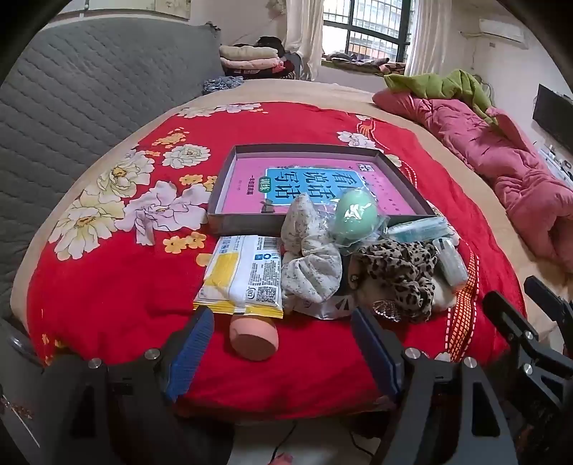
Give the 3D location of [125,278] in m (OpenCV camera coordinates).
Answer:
(-0.184, 0.032, 0.205)

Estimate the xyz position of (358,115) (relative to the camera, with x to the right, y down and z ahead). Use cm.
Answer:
(26.4, -47.8, 64.1)

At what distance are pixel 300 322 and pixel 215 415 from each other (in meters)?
0.12

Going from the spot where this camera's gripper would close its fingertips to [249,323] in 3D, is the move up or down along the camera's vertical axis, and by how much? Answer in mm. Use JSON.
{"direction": "down", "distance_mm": 22}

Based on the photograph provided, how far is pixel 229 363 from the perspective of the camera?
0.17m

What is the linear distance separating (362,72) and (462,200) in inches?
111.50

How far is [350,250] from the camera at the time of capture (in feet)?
0.60

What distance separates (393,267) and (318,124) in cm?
53.4

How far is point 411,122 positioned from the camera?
815 mm

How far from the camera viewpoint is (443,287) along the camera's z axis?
0.18 meters

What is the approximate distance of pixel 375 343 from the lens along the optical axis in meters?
0.08

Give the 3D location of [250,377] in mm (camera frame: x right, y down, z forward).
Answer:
(-28, 109, 164)

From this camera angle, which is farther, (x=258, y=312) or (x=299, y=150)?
(x=299, y=150)

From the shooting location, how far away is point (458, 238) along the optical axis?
24.5 cm

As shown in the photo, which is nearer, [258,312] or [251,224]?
[258,312]

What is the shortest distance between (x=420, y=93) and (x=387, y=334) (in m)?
1.23

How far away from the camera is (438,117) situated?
2.250ft

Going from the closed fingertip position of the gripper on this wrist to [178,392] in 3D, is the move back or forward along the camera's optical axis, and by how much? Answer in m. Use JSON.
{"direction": "back", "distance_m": 0.069}

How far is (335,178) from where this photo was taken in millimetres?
359

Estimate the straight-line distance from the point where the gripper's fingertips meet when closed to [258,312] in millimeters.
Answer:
44

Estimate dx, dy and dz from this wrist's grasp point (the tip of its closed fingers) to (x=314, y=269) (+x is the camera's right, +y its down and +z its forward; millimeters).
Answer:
(25, -19, 47)

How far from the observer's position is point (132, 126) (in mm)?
555

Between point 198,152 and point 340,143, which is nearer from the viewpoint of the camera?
point 198,152

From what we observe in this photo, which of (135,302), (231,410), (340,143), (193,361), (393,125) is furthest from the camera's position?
(393,125)

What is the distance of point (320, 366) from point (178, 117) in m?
0.77

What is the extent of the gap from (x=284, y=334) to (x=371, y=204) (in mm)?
142

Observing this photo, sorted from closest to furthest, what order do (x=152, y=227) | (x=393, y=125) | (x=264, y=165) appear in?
1. (x=152, y=227)
2. (x=264, y=165)
3. (x=393, y=125)
